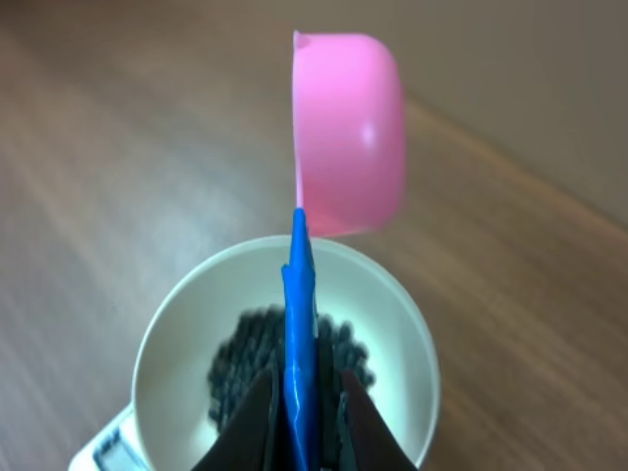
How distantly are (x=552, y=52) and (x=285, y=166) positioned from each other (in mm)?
262

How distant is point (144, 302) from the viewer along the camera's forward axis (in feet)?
1.200

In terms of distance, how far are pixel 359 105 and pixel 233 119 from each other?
15.08 inches

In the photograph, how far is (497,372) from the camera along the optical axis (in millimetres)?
331

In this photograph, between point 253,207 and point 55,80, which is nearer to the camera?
point 253,207

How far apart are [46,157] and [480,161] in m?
0.465

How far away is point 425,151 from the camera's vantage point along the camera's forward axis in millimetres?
452

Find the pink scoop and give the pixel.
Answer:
[351, 131]

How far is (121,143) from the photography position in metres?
0.464

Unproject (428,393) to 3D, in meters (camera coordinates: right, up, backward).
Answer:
(0.063, -0.087, -0.234)

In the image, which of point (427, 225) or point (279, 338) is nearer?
point (279, 338)

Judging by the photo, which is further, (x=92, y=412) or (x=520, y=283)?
(x=520, y=283)

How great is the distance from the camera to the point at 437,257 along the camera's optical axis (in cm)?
38.5

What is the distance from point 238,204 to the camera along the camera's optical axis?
0.418m

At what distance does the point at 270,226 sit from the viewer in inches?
15.93

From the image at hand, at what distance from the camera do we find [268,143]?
46.1 centimetres

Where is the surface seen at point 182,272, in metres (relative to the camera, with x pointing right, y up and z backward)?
(-0.118, -0.034, -0.381)

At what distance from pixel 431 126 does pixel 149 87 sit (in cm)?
33.7
